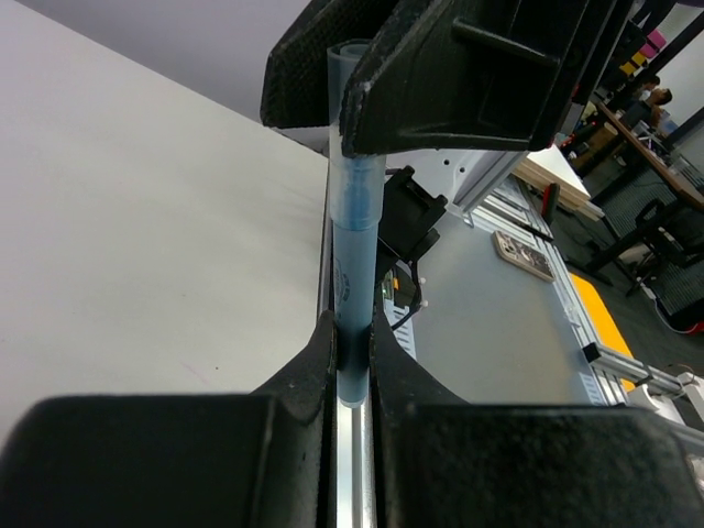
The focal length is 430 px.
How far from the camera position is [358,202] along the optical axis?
0.317ft

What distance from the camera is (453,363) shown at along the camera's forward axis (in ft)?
1.808

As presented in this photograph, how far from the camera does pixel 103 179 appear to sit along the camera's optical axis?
1.439 ft

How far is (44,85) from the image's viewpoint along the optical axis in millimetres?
475

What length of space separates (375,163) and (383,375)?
0.151 feet

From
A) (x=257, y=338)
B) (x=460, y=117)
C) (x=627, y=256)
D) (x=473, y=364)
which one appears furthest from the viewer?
(x=627, y=256)

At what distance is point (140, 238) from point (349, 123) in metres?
0.405

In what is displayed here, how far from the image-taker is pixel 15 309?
32.0 centimetres

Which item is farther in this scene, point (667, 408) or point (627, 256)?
point (627, 256)

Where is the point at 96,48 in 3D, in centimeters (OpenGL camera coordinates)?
(-34.6, 28.7, -56.3)

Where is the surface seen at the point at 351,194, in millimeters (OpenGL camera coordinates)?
(-2, 16, -95)

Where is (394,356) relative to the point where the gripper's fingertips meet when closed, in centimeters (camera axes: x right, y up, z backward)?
(1.1, -0.4, 4.3)

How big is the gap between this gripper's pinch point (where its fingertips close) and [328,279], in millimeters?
375

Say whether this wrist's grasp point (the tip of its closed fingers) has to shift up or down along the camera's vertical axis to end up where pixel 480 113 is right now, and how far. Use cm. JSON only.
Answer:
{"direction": "up", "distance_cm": 6.0}

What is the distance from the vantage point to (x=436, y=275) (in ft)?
2.162

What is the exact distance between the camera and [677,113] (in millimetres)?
4217

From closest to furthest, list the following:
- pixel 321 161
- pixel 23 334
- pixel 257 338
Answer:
pixel 23 334 → pixel 257 338 → pixel 321 161

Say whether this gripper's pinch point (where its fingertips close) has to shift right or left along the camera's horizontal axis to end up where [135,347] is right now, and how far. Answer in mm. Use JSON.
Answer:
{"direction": "left", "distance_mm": 180}

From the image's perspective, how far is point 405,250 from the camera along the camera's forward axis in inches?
17.90

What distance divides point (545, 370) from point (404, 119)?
662mm

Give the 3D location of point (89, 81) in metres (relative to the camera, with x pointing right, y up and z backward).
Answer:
(-0.327, 0.224, -0.518)

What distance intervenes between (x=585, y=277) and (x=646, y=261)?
1084 millimetres

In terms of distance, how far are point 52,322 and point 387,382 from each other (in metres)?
0.339

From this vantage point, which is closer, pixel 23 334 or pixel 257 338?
pixel 23 334

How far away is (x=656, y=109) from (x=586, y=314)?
4.142 meters

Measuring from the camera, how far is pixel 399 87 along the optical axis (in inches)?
2.99

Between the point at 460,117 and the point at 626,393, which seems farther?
the point at 626,393
